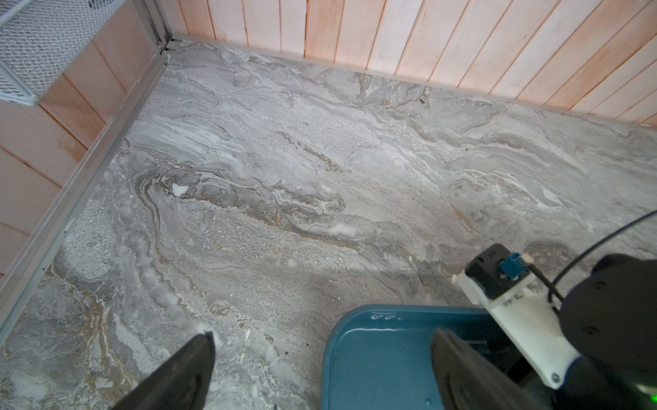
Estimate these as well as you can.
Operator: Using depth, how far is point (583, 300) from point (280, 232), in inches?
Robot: About 11 inches
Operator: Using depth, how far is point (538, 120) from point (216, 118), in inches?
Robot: About 24 inches
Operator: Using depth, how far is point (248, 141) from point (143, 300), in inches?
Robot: About 9 inches
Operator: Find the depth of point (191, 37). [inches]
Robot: About 18 inches
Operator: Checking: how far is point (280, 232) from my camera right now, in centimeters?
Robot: About 30 centimeters
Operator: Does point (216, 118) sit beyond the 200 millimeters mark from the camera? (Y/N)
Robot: Y
